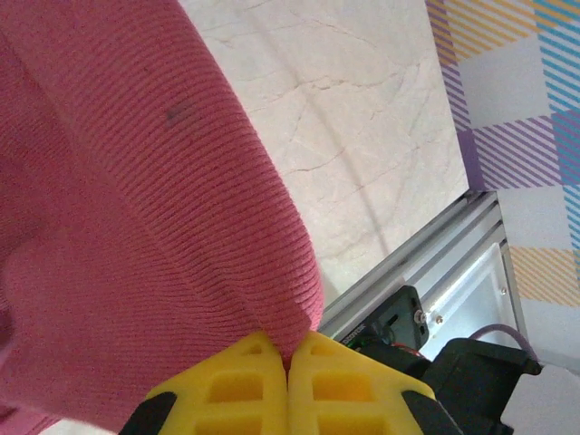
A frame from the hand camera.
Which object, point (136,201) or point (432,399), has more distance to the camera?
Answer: point (136,201)
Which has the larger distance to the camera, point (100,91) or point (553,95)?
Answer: point (553,95)
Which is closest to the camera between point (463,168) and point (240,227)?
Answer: point (240,227)
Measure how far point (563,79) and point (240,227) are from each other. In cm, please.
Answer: approximately 44.6 cm
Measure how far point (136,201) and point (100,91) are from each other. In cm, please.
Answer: approximately 2.9 cm
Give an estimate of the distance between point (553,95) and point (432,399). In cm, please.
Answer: approximately 45.2 cm
